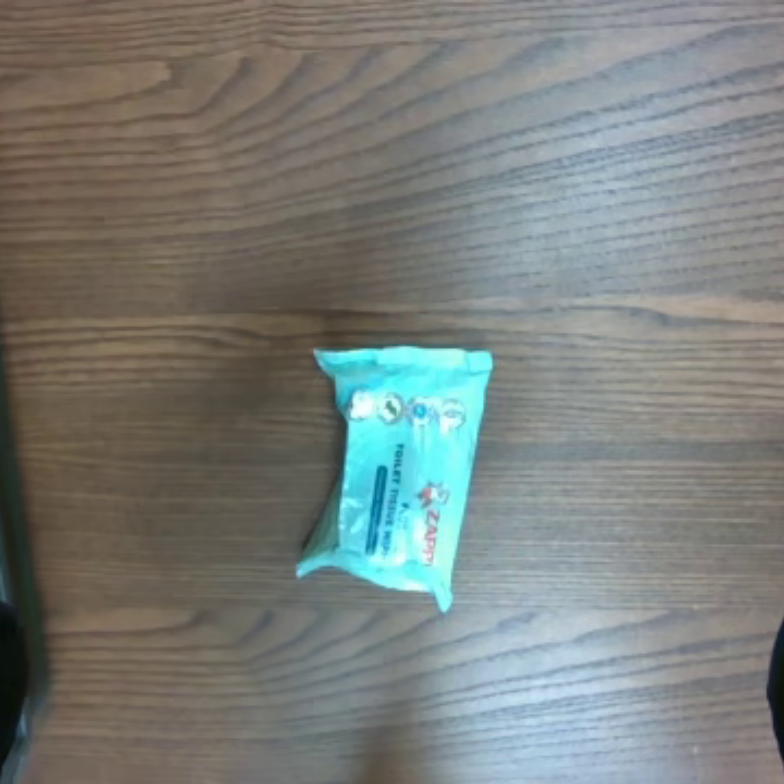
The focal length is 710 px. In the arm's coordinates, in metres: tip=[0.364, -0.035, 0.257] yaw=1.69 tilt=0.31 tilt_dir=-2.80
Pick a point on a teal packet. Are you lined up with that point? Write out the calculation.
Teal packet: pixel (410, 390)
Going straight down, the gripper lands at: (423, 382)
Error right in the image ≈ -0.007 m
Error up in the image ≈ -0.004 m
Image right, in the arm's axes = (cos(yaw), sin(yaw)) = (cos(1.69), sin(1.69)) = (-0.119, 0.993)
Image up, in the arm's axes = (-sin(yaw), cos(yaw)) = (-0.993, -0.119)
Move = error right · image right + error up · image up = -0.007 · (-0.119, 0.993) + (-0.004) · (-0.993, -0.119) = (0.005, -0.006) m
Target = tip + move = (0.364, -0.035) + (0.005, -0.006) = (0.369, -0.041) m
Length of the move = √(0.005² + (-0.006)²) = 0.008 m
Lined up (within 0.02 m)? 0.008 < 0.02, so yes
